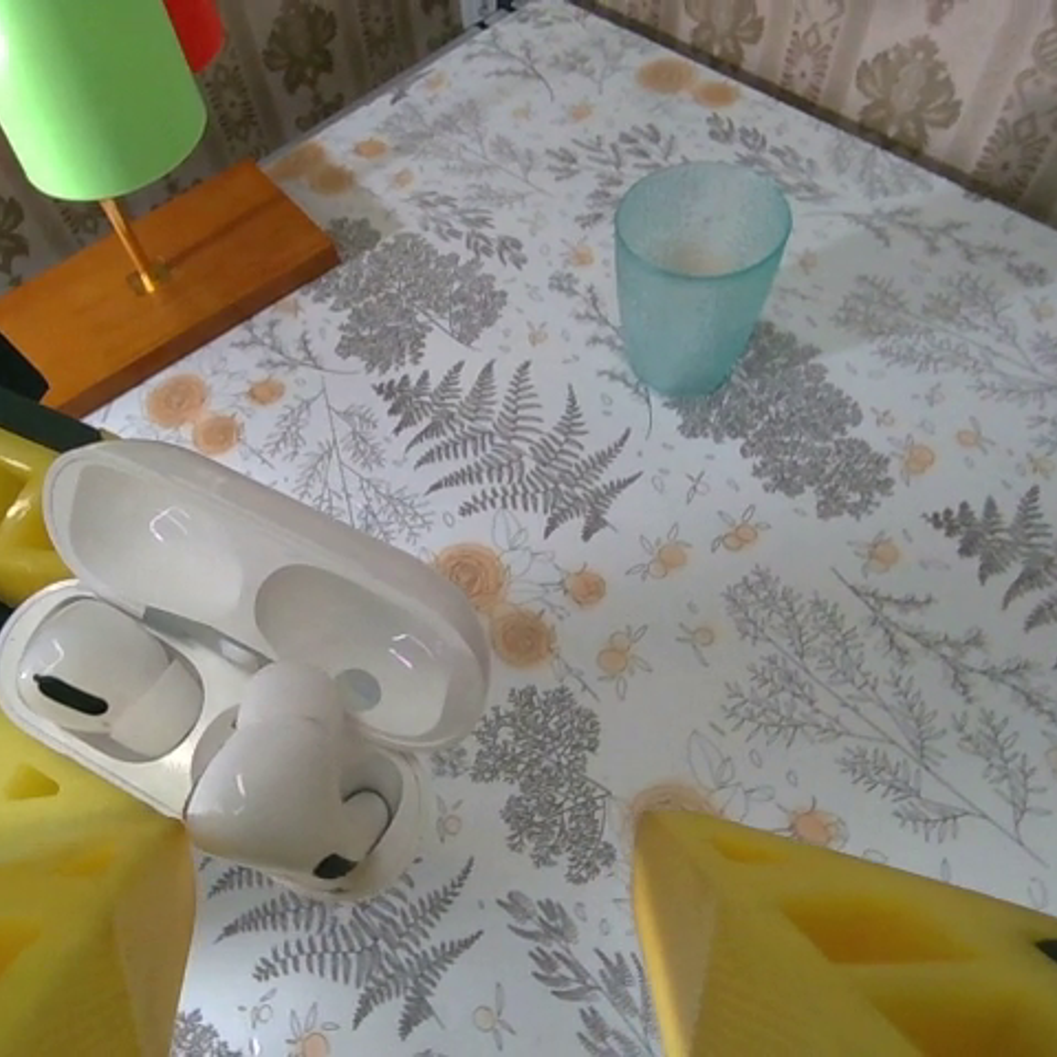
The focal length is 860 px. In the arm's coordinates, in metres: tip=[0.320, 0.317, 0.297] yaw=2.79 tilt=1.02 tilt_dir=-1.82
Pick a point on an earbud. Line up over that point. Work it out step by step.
Earbud: at (280, 804)
Going straight down, the gripper lands at: (524, 1013)
Error right in the picture ≈ -0.012 m
Error up in the picture ≈ 0.004 m
Picture right, in the arm's axes = (cos(yaw), sin(yaw)) = (cos(2.79), sin(2.79)) = (-0.939, 0.344)
Picture up, in the arm's axes = (-sin(yaw), cos(yaw)) = (-0.344, -0.939)
Move = error right * picture right + error up * picture up = -0.012 * (-0.939, 0.344) + 0.004 * (-0.344, -0.939) = (0.010, -0.008) m
New position = tip + move = (0.320, 0.317) + (0.010, -0.008) = (0.330, 0.309) m
Length of the move = sqrt(0.010^2 + (-0.008)^2) = 0.013 m
Lined up before moving (within 0.02 m)? 0.013 < 0.02, so yes
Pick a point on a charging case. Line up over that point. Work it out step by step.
Charging case: at (236, 573)
Going straight down, the gripper lands at: (524, 1013)
Error right in the picture ≈ -0.019 m
Error up in the picture ≈ 0.031 m
Picture right, in the arm's axes = (cos(yaw), sin(yaw)) = (cos(2.79), sin(2.79)) = (-0.939, 0.344)
Picture up, in the arm's axes = (-sin(yaw), cos(yaw)) = (-0.344, -0.939)
Move = error right * picture right + error up * picture up = -0.019 * (-0.939, 0.344) + 0.031 * (-0.344, -0.939) = (0.007, -0.036) m
New position = tip + move = (0.320, 0.317) + (0.007, -0.036) = (0.327, 0.281) m
Length of the move = sqrt(0.007^2 + (-0.036)^2) = 0.037 m
Lined up before moving (within 0.02 m)? 0.037 >= 0.02, so no
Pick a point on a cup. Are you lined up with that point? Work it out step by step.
Cup: at (701, 225)
Going straight down, the gripper lands at: (524, 1013)
Error right in the picture ≈ 0.119 m
Error up in the picture ≈ 0.329 m
Picture right, in the arm's axes = (cos(yaw), sin(yaw)) = (cos(2.79), sin(2.79)) = (-0.939, 0.344)
Picture up, in the arm's axes = (-sin(yaw), cos(yaw)) = (-0.344, -0.939)
Move = error right * picture right + error up * picture up = 0.119 * (-0.939, 0.344) + 0.329 * (-0.344, -0.939) = (-0.225, -0.268) m
New position = tip + move = (0.320, 0.317) + (-0.225, -0.268) = (0.095, 0.049) m
Length of the move = sqrt((-0.225)^2 + (-0.268)^2) = 0.350 m
Lined up (within 0.02 m)? 0.350 >= 0.02, so no
